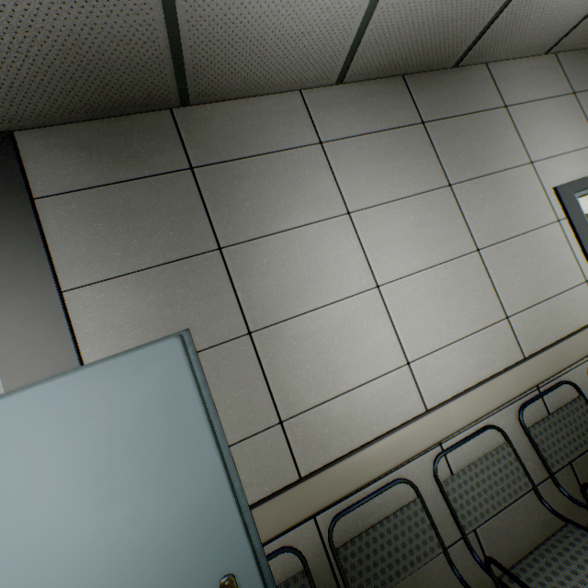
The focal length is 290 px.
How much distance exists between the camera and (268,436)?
1495 mm

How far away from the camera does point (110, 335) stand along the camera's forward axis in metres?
1.41

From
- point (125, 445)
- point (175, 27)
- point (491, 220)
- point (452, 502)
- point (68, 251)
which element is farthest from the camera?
point (491, 220)

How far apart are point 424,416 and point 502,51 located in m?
2.74

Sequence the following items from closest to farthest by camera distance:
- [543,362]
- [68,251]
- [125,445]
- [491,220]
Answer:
1. [125,445]
2. [68,251]
3. [543,362]
4. [491,220]

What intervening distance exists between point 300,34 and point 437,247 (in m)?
1.43

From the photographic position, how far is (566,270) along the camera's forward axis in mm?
2148

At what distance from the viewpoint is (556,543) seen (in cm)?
144

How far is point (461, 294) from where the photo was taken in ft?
6.25

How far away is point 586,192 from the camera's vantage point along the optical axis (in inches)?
92.0

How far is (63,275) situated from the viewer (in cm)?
141

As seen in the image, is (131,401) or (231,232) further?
(231,232)

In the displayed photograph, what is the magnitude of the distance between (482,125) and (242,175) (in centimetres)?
188

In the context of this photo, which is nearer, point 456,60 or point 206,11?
point 206,11

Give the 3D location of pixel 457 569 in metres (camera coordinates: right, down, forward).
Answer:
(0.89, 1.50, 1.60)

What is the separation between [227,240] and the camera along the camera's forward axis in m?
1.62

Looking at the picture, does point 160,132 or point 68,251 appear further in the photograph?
point 160,132

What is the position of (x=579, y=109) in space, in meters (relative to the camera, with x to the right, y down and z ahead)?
(2.42, -1.56, 2.49)

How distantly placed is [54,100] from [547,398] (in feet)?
10.6

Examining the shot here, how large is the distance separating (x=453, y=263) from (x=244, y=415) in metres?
1.60

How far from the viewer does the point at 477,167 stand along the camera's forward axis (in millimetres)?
2123

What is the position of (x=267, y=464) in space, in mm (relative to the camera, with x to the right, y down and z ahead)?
(-131, 854, 1473)

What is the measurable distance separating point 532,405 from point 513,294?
2.37 ft
